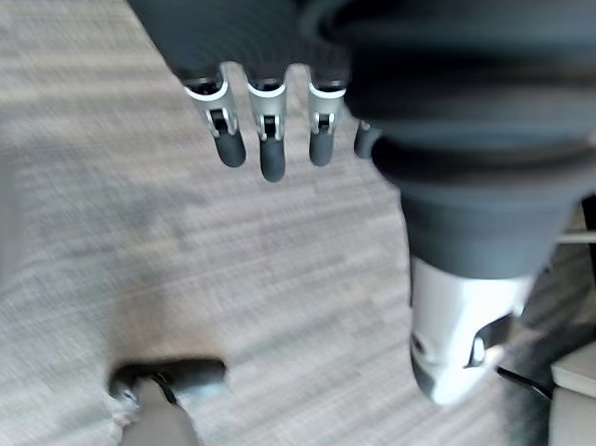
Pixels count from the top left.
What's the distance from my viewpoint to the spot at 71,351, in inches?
about 18.8 in

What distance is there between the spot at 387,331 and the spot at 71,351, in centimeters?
about 62.0 cm

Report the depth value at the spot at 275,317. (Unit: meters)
about 0.615 m

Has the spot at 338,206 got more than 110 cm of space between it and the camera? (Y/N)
N

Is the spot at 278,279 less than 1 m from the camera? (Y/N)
Y

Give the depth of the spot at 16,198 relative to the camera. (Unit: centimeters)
about 46.2 cm

